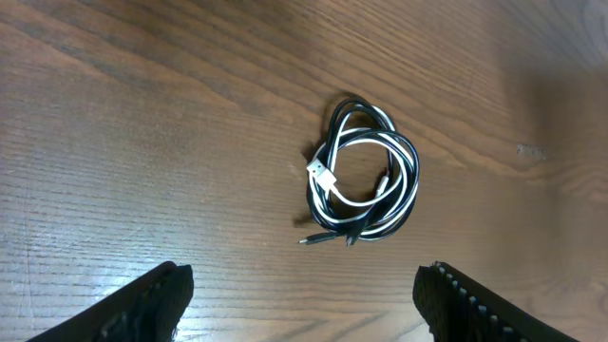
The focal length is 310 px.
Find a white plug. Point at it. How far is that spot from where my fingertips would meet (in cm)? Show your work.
Where the fingertips would meet: at (303, 280), depth: about 9.5 cm
White plug: at (321, 174), depth: about 25.3 cm
Ahead = object depth - fingertip depth = 25.3 - 9.5 = 15.8 cm
Right of the fingertips: about 1.3 cm
Down from the fingertips: about -3.2 cm
Distance = sqrt(ahead^2 + right^2 + down^2) = sqrt(15.8^2 + 1.3^2 + (-3.2)^2) = 16.2 cm
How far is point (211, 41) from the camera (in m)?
0.22
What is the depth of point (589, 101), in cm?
50.9
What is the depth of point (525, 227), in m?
0.47
